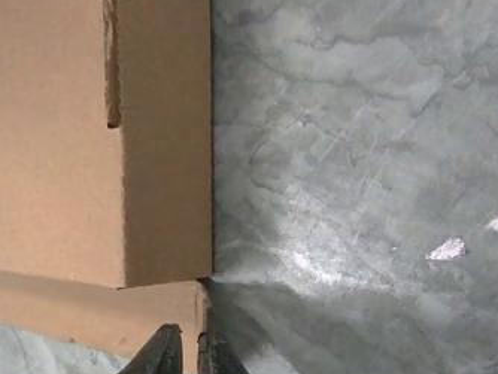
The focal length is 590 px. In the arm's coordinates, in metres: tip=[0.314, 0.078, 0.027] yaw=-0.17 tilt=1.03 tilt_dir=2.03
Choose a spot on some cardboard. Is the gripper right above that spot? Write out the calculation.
Cardboard: at (35, 46)
Going straight down, the gripper lands at: (251, 322)
Gap right in the image ≈ -0.053 m
Gap up in the image ≈ 0.076 m
Image right, in the arm's axes = (cos(yaw), sin(yaw)) = (cos(-0.17), sin(-0.17)) = (0.986, -0.169)
Image up, in the arm's axes = (-sin(yaw), cos(yaw)) = (0.169, 0.986)
Move = gap right · image right + gap up · image up = -0.053 · (0.986, -0.169) + 0.076 · (0.169, 0.986) = (-0.039, 0.084) m
New position = tip + move = (0.314, 0.078) + (-0.039, 0.084) = (0.275, 0.162) m
Length of the move = √((-0.039)² + 0.084²) = 0.093 m
Lined up (within 0.02 m)? 0.093 ≥ 0.02, so no
